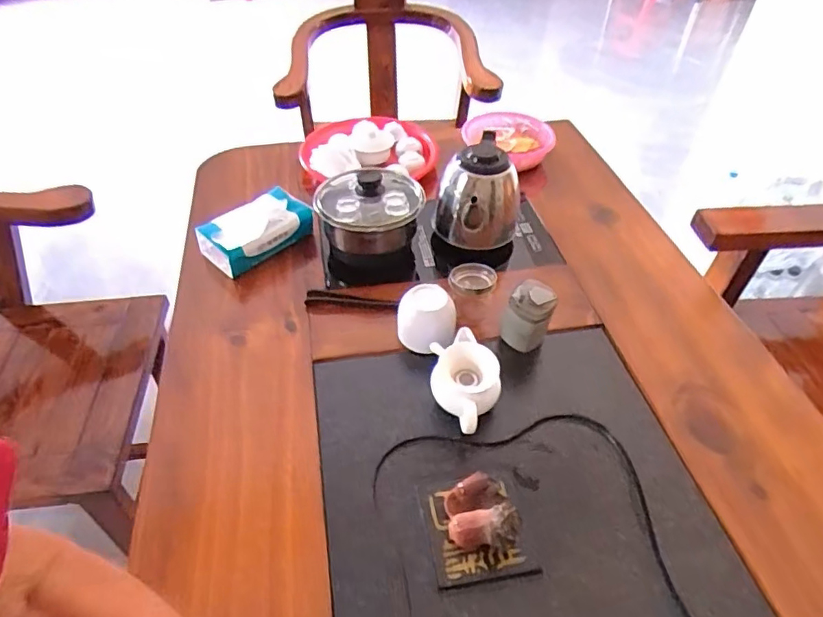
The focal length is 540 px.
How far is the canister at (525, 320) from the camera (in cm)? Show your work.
Opposite edges: (542, 282), (513, 349)
Physical span ~ 9.3 cm
Span in pixels = sqrt((542 - 513)**2 + (349 - 282)**2) = 73 px
Depth = focal length * physical span / span in pixels = 540 * 9.3 / 73 = 68.8 cm
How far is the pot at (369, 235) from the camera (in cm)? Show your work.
Opposite edges: (368, 168), (368, 286)
Physical span ~ 18.4 cm
Span in pixels = 286 - 168 = 118 px
Depth = focal length * physical span / span in pixels = 540 * 18.4 / 118 = 84.2 cm
